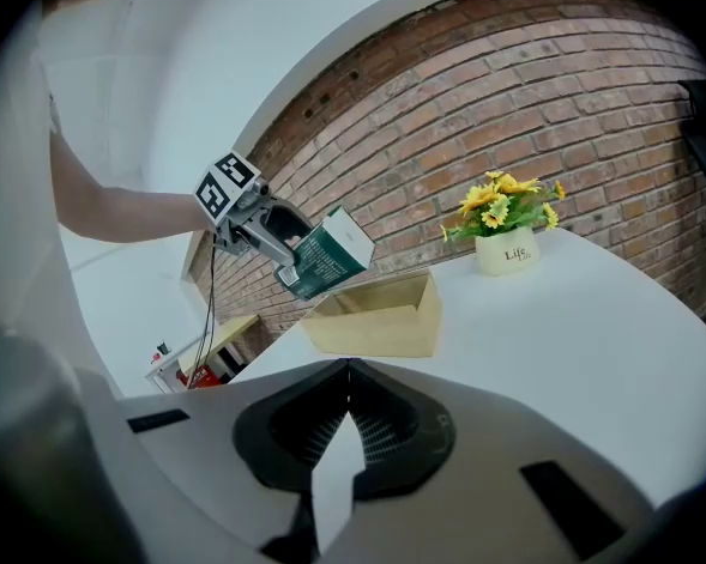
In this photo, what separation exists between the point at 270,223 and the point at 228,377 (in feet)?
8.465

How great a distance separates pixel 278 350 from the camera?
0.451 meters

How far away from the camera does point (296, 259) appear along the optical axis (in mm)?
258

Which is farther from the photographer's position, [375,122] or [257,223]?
[375,122]

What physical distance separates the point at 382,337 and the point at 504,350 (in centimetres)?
15.2

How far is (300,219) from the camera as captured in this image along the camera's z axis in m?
0.307

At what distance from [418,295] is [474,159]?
37.3 cm

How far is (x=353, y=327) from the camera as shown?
0.263 meters

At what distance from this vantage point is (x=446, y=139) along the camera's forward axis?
35.3 centimetres

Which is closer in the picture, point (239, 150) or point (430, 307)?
point (430, 307)

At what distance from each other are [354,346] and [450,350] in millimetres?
144

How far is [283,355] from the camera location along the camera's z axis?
16.34 inches

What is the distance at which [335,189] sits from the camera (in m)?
0.552

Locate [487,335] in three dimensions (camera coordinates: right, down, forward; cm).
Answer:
(17.2, 7.0, 19.9)

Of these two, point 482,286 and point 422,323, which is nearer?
point 422,323

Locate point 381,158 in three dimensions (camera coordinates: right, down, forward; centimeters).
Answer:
(8.2, -34.7, 44.7)

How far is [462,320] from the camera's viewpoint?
0.822 ft

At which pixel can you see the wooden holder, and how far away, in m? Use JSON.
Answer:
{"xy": [379, 319], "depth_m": 0.231}
